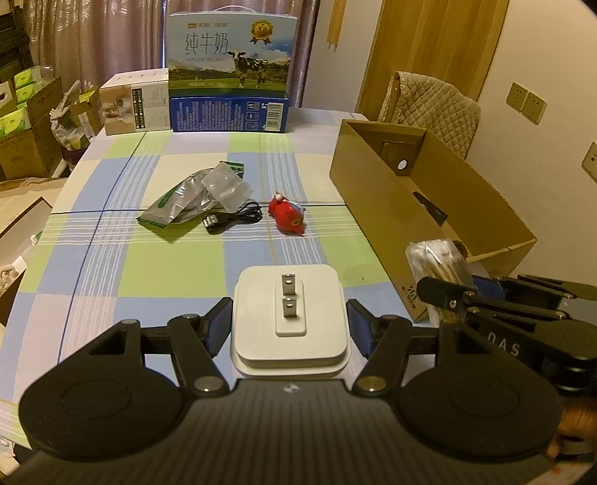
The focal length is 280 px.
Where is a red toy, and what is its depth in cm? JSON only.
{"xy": [289, 214], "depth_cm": 40.4}
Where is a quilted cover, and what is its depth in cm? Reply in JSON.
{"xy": [430, 103], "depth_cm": 77.9}
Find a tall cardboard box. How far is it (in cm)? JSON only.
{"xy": [386, 169], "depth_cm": 35.9}
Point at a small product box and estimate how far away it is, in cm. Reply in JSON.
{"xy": [216, 113], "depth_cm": 59.0}
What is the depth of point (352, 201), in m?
0.473
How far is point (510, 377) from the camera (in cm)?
4.9
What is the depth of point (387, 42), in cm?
66.5
